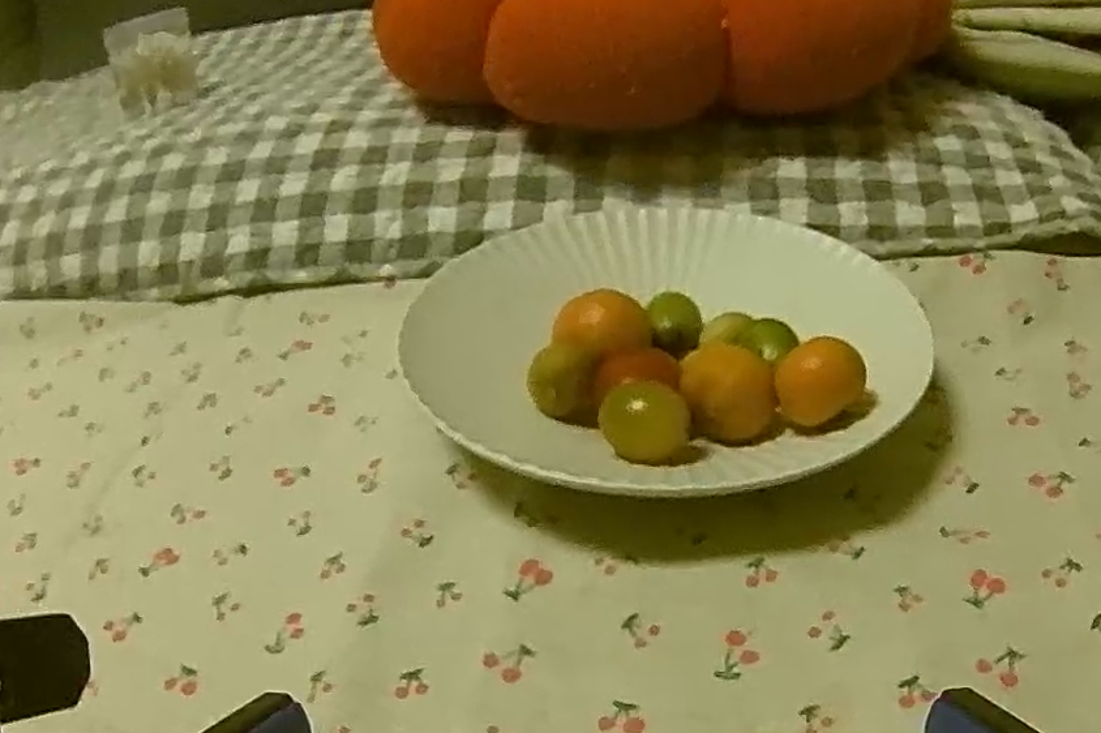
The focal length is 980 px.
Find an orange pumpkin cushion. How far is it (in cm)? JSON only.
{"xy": [658, 16], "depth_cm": 44.5}
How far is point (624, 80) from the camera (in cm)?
45.4
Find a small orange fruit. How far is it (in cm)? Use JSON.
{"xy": [817, 381], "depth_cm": 32.6}
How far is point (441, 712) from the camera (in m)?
0.279
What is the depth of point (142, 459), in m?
0.396
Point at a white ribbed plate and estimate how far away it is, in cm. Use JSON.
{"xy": [476, 322], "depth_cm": 39.8}
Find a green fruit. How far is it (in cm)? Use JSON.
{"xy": [643, 416], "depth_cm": 32.7}
